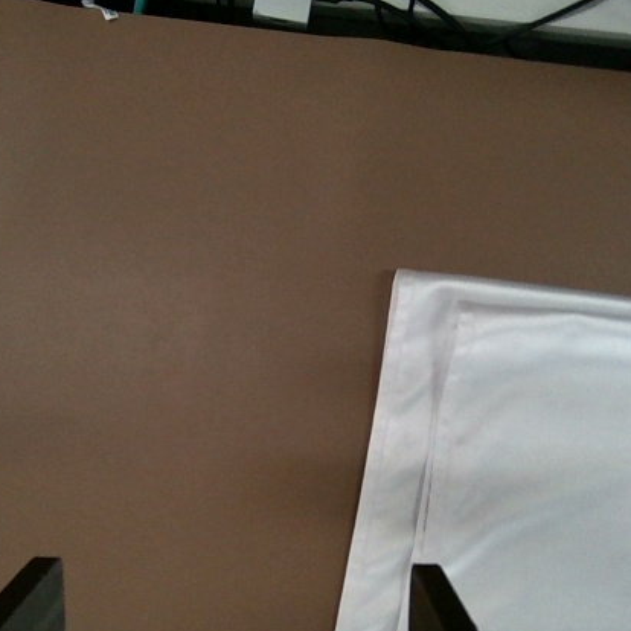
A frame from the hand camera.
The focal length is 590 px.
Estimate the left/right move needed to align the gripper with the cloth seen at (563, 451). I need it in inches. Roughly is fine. From here, 8 in to the right.
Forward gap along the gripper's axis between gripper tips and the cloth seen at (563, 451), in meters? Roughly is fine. The cloth seen at (563, 451) is 0.23 m ahead.
